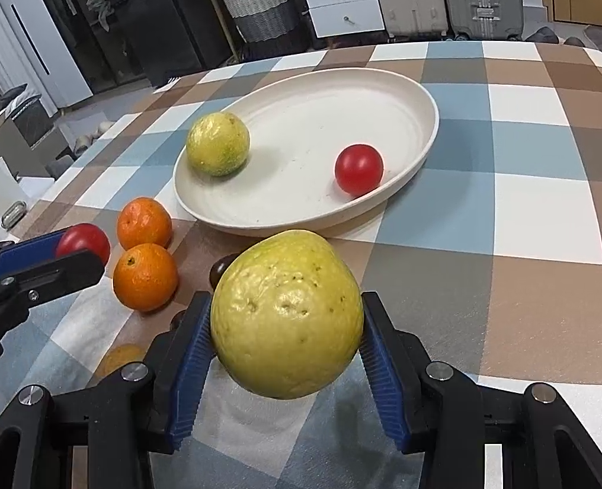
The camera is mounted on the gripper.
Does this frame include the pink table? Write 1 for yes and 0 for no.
0
